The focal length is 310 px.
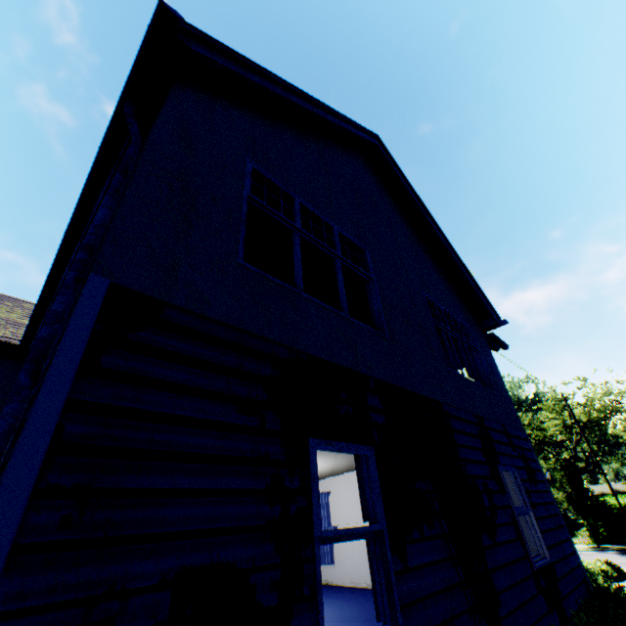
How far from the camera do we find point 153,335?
2.41 metres

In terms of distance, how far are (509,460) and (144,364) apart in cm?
745

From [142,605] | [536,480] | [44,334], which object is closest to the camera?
[142,605]

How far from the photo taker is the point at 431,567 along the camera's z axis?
3.45m

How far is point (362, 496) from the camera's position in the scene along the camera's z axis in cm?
1103

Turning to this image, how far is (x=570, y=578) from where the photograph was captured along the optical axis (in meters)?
6.10

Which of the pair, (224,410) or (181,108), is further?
(181,108)

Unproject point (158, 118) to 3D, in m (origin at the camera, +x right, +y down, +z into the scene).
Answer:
(-1.77, -2.23, 3.60)

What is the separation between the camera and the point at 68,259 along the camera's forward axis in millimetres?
6520

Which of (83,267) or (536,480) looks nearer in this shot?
(83,267)

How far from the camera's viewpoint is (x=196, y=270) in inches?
118

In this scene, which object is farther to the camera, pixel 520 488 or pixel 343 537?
pixel 520 488

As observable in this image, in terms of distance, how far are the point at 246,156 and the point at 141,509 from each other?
174 inches

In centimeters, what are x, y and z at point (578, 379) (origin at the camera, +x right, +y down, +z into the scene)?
(2585, 643, 3047)

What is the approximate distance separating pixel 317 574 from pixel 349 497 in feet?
33.3

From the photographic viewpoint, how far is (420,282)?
7.82m

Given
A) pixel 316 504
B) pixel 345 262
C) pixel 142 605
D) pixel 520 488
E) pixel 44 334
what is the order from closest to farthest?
pixel 142 605, pixel 44 334, pixel 316 504, pixel 345 262, pixel 520 488

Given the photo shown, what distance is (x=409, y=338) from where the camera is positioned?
579cm

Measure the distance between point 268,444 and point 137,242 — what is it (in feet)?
6.78

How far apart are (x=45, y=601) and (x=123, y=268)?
2001mm

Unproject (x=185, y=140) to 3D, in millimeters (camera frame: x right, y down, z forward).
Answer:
(-1533, -2074, 3760)

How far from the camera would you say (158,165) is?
3.26 metres

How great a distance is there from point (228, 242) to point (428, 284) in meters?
6.26
